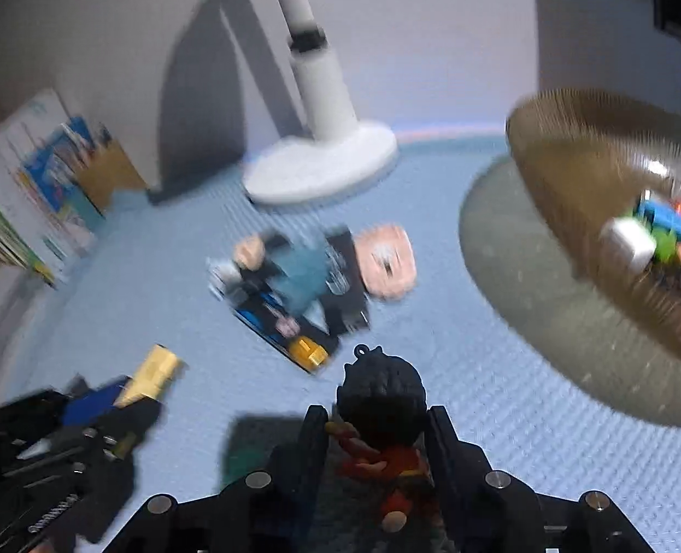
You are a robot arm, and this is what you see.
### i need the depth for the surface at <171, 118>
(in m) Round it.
about 0.43 m

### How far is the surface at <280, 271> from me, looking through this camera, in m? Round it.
about 0.19 m

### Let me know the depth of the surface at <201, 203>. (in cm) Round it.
about 36 cm

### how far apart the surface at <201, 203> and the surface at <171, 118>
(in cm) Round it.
about 20 cm

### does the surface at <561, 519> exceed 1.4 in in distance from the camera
yes

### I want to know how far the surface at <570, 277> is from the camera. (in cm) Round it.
about 16 cm

